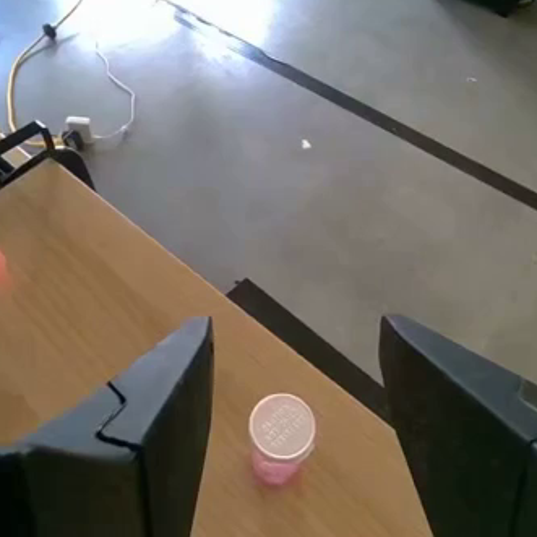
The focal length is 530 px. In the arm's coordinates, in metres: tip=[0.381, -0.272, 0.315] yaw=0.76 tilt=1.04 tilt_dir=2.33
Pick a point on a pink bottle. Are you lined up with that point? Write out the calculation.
Pink bottle: pixel (283, 425)
Where the gripper would land, going straight down: (279, 516)
Offset right in the picture ≈ -0.001 m
Offset up in the picture ≈ 0.020 m
Picture right, in the arm's axes = (cos(yaw), sin(yaw)) = (cos(0.76), sin(0.76)) = (0.725, 0.689)
Picture up, in the arm's axes = (-sin(yaw), cos(yaw)) = (-0.689, 0.725)
Move = offset right × picture right + offset up × picture up = -0.001 × (0.725, 0.689) + 0.020 × (-0.689, 0.725) = (-0.015, 0.014) m
Target = tip + move = (0.381, -0.272) + (-0.015, 0.014) = (0.366, -0.258) m
Distance to move = √((-0.015)² + 0.014²) = 0.021 m
Lined up (within 0.02 m)? 0.021 ≥ 0.02, so no
